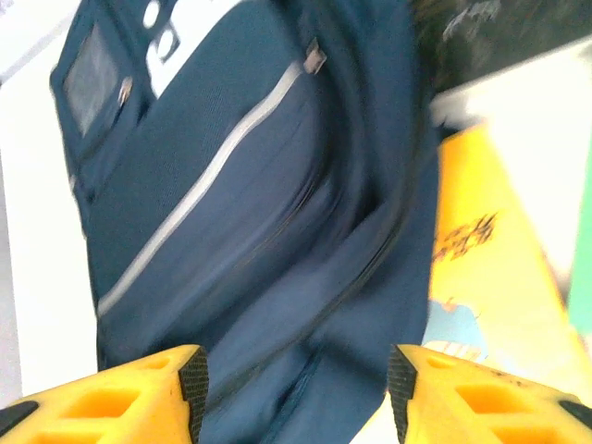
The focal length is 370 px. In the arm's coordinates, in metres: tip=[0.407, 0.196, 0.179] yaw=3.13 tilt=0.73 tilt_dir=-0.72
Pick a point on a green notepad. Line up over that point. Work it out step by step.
Green notepad: pixel (580, 293)
Spot straight below the gripper: (442, 280)
Offset right in the image ≈ 0.070 m
Offset up in the image ≈ -0.002 m
Image right, in the arm's axes = (cos(yaw), sin(yaw)) = (cos(3.13), sin(3.13)) = (-1.000, 0.012)
Image up, in the arm's axes = (-sin(yaw), cos(yaw)) = (-0.012, -1.000)
Move = offset right * image right + offset up * image up = 0.070 * (-1.000, 0.012) + (-0.002) * (-0.012, -1.000) = (-0.070, 0.003) m
Target = tip + move = (0.407, 0.196) + (-0.070, 0.003) = (0.337, 0.199) m
Distance to move = sqrt((-0.070)^2 + 0.003^2) = 0.070 m
Lined up before the move (within 0.02 m)? 0.070 >= 0.02, so no
